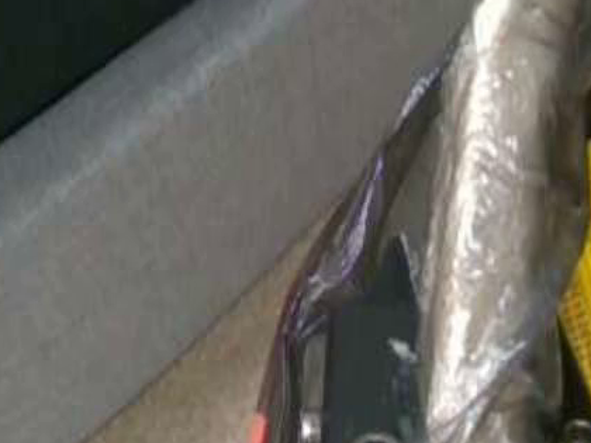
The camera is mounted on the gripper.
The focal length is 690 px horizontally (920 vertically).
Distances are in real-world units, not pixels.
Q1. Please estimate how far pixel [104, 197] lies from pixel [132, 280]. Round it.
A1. About 0.06 m.

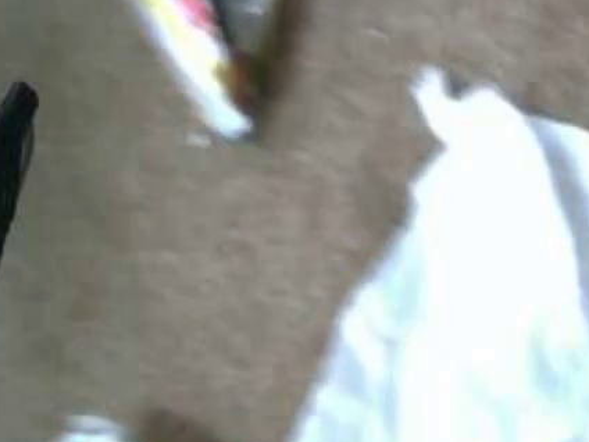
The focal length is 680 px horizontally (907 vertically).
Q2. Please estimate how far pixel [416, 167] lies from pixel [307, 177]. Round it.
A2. About 0.03 m.

